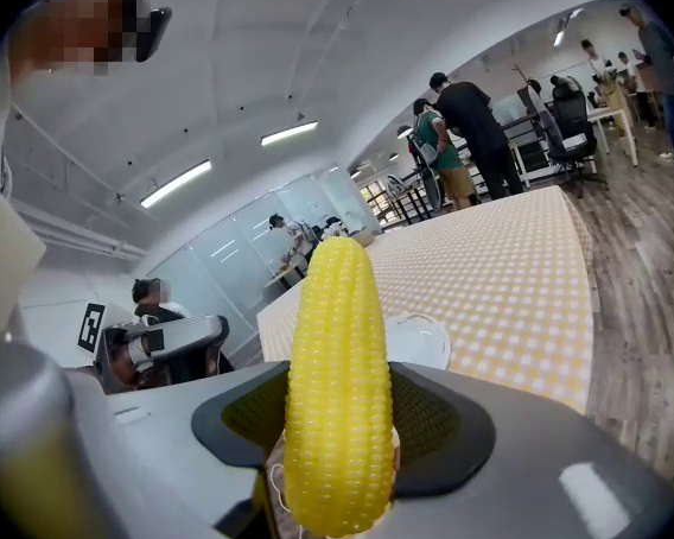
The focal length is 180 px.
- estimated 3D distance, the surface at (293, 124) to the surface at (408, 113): 8 ft
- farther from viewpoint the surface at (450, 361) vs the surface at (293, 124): The surface at (293, 124)
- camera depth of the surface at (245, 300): 11 ft
